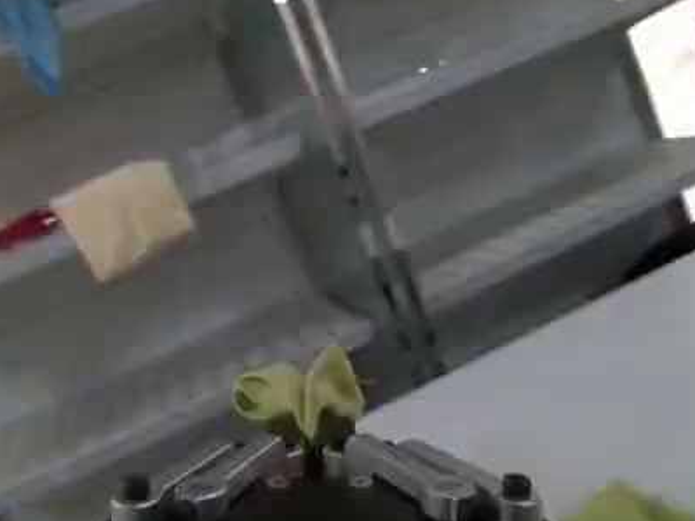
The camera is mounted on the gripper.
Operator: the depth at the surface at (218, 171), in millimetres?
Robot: 975 millimetres
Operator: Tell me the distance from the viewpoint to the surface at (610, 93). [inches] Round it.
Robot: 63 inches
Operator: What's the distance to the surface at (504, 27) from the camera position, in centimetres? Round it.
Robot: 153 centimetres
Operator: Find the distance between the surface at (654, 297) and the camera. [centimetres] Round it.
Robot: 62 centimetres
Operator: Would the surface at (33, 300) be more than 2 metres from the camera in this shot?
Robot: Nope
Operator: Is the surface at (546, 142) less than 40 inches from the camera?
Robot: Nope
